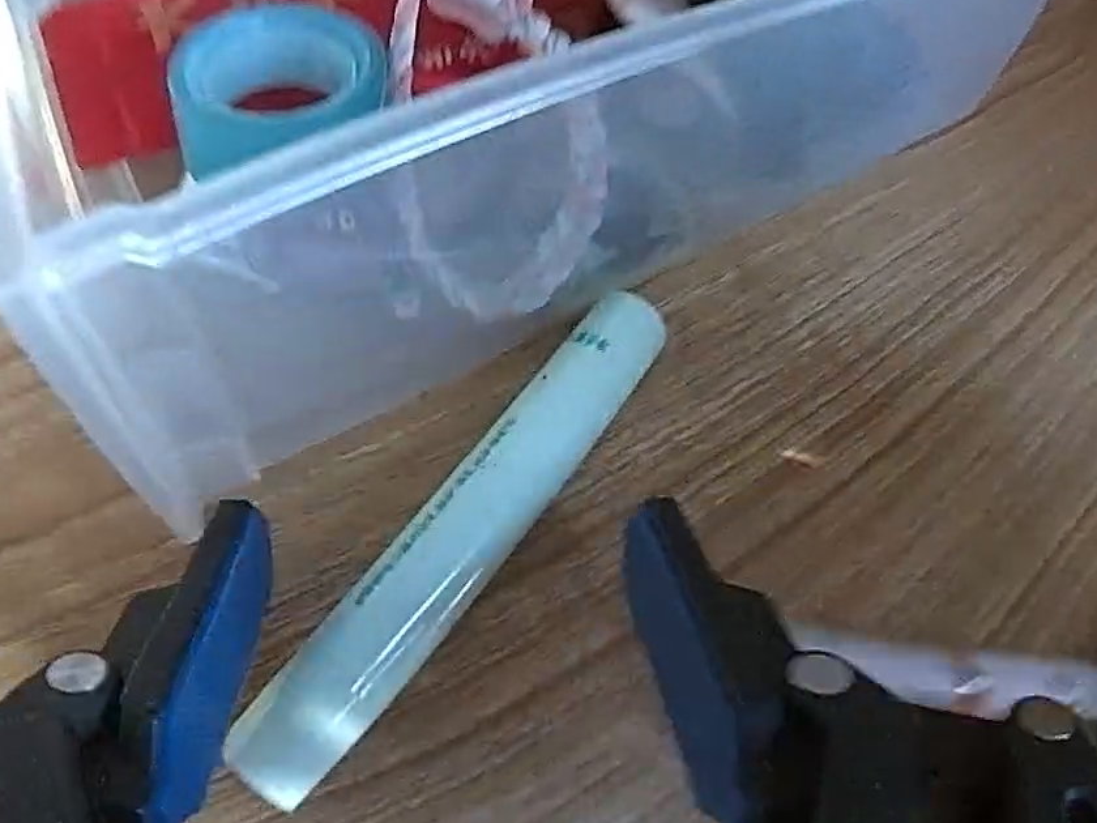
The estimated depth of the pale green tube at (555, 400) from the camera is 13.7 cm.
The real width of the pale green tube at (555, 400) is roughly 1.6 cm.
